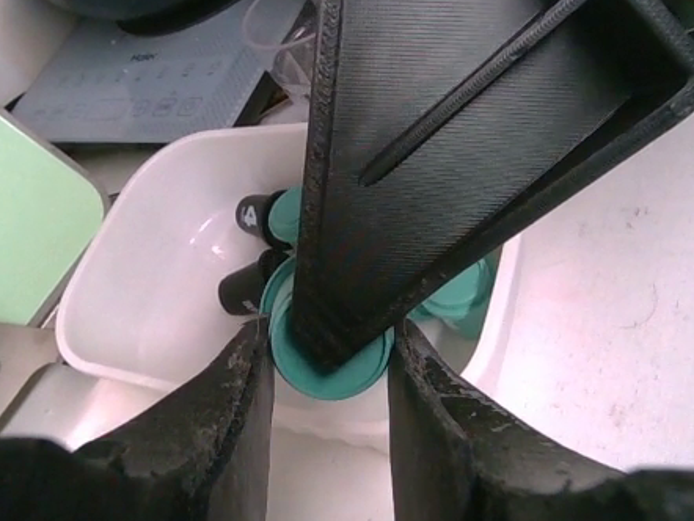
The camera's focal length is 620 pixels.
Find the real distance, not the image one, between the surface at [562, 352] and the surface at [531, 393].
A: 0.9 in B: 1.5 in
A: 0.9 in

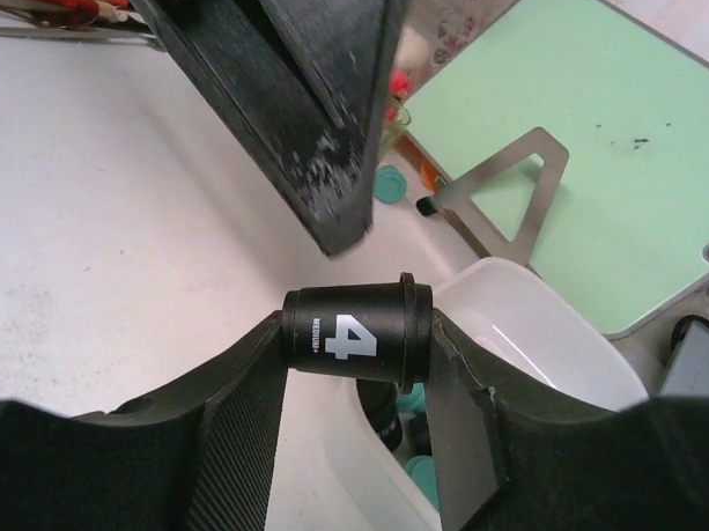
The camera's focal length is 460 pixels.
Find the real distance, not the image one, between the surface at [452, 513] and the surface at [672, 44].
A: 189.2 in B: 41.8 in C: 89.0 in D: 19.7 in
D: 19.7 in

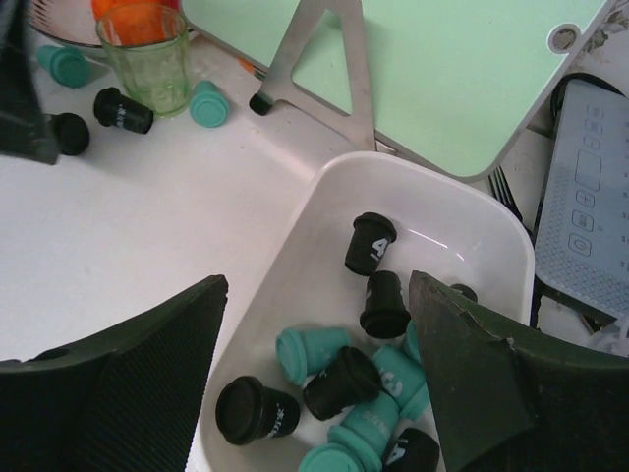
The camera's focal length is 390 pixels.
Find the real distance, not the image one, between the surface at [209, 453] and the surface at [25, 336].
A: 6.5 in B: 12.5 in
A: 6.5 in

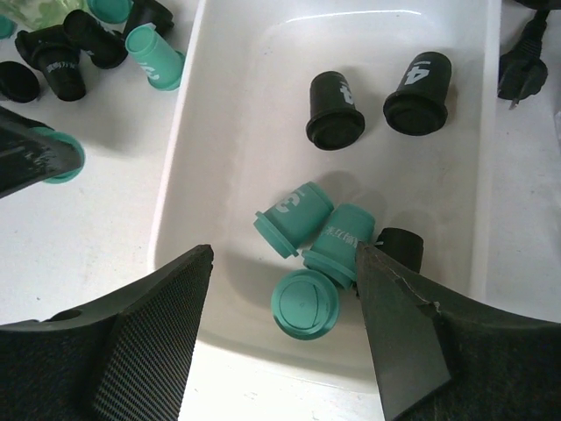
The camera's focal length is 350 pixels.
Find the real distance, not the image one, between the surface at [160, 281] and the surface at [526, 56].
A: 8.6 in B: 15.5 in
A: 8.6 in

